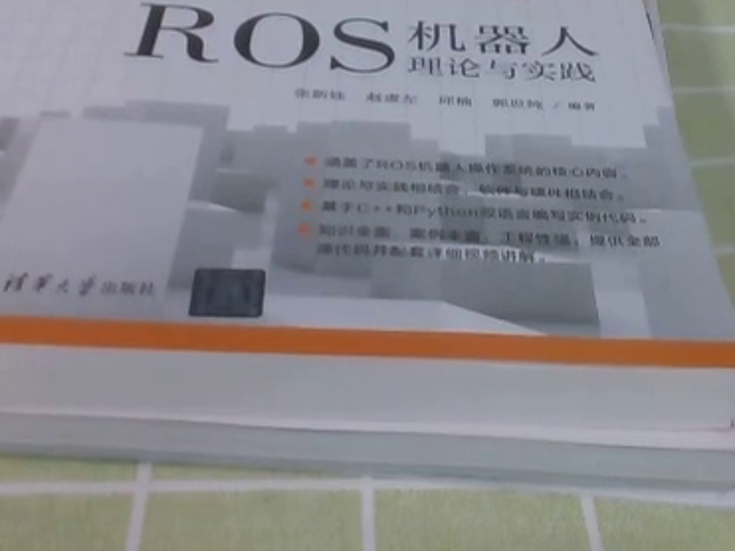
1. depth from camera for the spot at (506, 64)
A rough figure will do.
The spot at (506, 64) sits about 13 inches away.
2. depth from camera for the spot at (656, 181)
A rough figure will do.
The spot at (656, 181) sits about 11 inches away.
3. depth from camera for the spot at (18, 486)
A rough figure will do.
The spot at (18, 486) sits about 10 inches away.
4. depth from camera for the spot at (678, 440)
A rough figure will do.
The spot at (678, 440) sits about 10 inches away.
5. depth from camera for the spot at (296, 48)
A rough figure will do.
The spot at (296, 48) sits about 13 inches away.
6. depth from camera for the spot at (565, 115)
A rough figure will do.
The spot at (565, 115) sits about 12 inches away.
